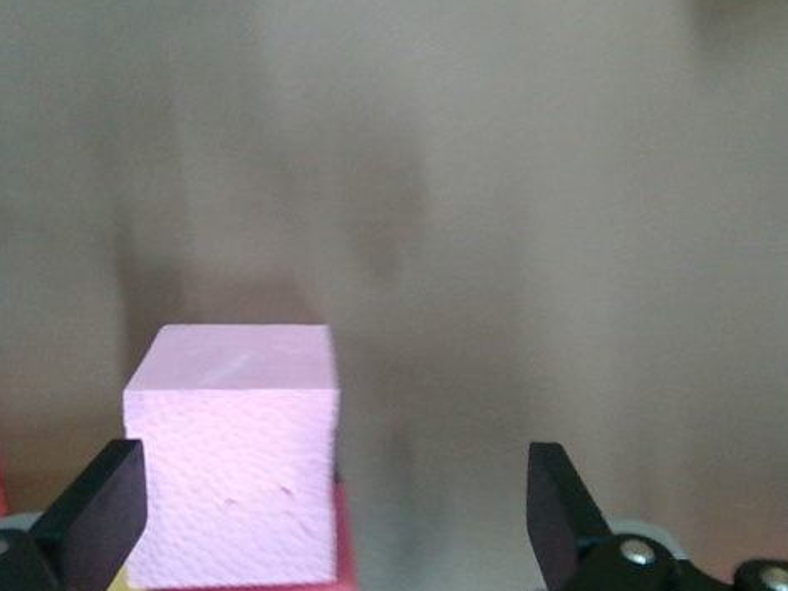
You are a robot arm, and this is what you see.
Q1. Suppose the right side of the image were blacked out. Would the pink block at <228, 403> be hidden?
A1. no

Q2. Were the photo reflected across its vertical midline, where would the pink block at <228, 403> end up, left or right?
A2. right

